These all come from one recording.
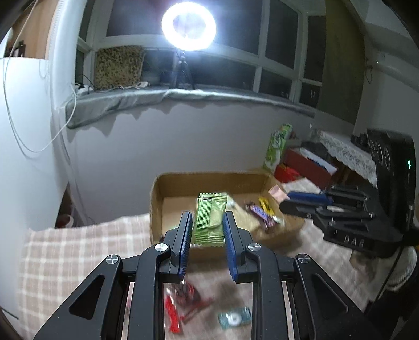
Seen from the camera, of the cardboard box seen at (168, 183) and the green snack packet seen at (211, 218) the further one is the cardboard box.
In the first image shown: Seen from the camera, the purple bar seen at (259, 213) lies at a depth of 0.308 m.
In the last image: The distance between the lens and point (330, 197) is 0.158 m.
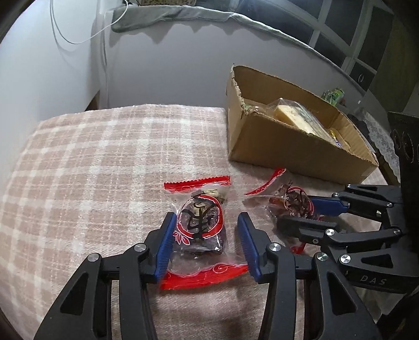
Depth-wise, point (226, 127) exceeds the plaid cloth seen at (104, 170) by 0.079 m.
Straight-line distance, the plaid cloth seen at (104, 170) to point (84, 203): 0.040 m.
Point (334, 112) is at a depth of 0.265 m.
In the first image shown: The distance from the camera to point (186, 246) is 0.085 m.
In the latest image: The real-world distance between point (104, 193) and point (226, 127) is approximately 0.167 m.
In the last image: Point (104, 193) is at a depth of 0.124 m.
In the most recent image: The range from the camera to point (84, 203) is 0.112 m.
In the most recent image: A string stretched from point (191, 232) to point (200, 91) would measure 0.635 m.
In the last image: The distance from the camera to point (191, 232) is 0.099 m.
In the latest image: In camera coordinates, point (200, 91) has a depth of 0.619 m.
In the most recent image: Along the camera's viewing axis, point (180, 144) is 0.177 m out.
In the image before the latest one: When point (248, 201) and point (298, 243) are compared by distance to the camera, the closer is point (298, 243).
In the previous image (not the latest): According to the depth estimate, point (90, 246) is 0.211 m from the camera.
